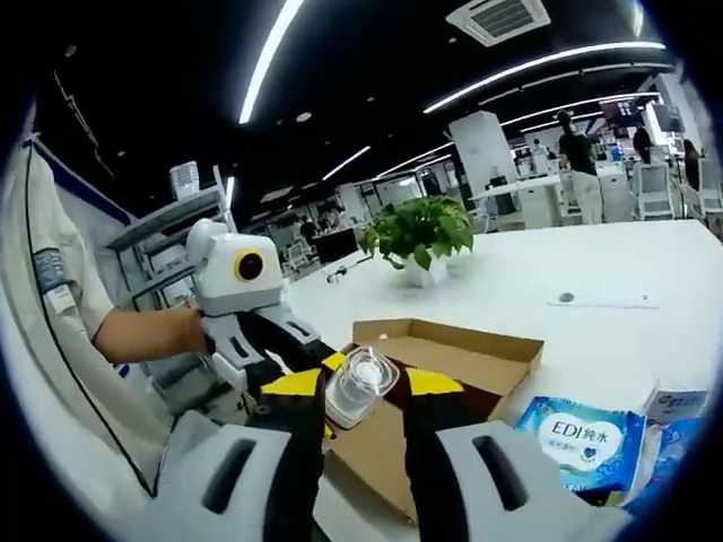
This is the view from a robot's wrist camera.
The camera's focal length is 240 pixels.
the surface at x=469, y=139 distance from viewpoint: 4.633 m
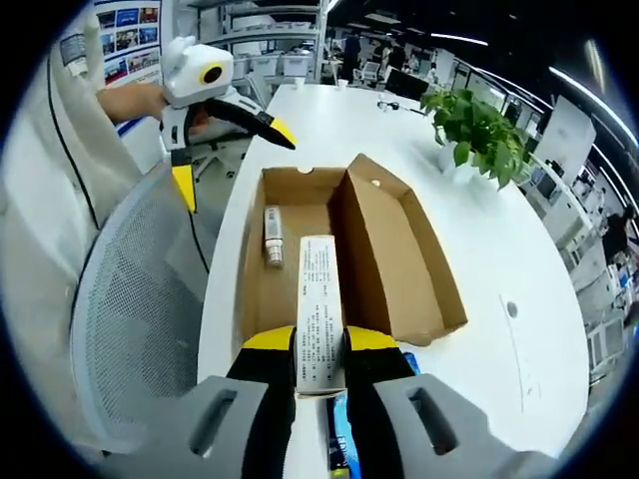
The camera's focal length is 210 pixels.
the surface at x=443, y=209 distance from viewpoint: 0.466 m
